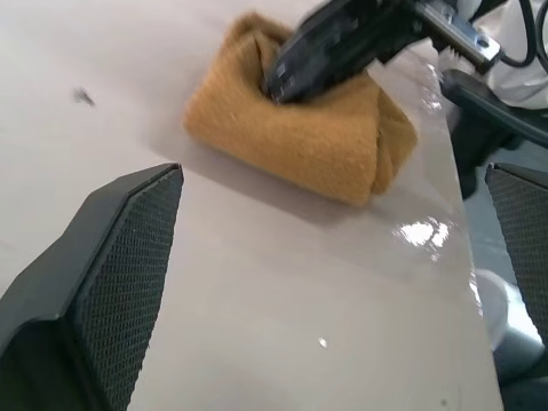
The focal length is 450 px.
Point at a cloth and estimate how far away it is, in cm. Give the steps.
Pixel: (342, 144)
Edge pixels: (212, 66), (397, 172)
Apparent span = √((397 - 212)² + (172 - 66)²) = 213 px
Real span ≈ 8.9 cm
Distance = focal length · real span / apparent span = 450 · 8.9 / 213 = 18.8 cm
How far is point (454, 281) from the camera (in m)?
0.179
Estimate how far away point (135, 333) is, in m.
0.074
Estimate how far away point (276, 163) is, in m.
0.172
